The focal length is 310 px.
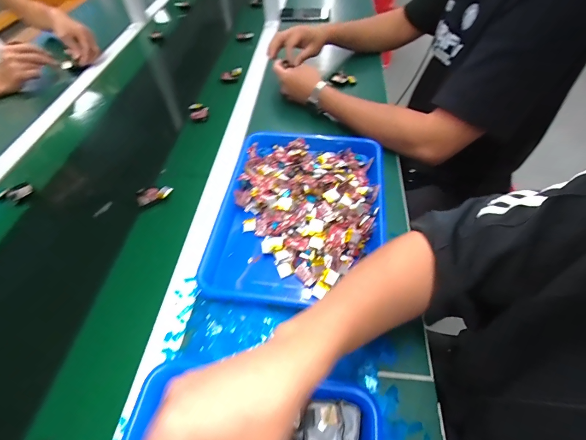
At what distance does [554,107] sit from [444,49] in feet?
0.760

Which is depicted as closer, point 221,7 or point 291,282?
point 291,282

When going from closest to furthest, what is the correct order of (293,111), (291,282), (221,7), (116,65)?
(291,282)
(293,111)
(116,65)
(221,7)

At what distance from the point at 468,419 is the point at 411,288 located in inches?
7.13

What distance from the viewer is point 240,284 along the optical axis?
418mm

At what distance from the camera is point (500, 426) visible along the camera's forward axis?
273 millimetres

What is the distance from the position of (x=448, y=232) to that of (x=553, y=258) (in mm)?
82

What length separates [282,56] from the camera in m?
0.716

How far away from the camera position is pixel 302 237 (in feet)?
1.474

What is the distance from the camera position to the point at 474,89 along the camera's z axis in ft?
1.737

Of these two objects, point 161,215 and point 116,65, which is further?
point 116,65

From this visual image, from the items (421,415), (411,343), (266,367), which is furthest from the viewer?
(411,343)

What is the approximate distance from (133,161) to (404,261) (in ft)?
3.818

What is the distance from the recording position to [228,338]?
1.269ft

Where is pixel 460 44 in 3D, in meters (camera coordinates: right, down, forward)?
(0.305, -0.320, 0.568)

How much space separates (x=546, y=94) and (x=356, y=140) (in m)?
0.329

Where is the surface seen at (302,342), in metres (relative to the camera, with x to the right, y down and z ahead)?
(0.007, 0.091, 0.231)

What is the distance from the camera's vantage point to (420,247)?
1.009ft

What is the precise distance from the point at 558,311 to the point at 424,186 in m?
0.583

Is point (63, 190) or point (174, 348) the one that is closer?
point (174, 348)

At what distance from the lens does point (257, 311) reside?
1.319 feet

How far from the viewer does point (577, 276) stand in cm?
21.2

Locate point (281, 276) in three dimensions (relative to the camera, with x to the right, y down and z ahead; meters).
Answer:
(-0.015, 0.078, 0.425)
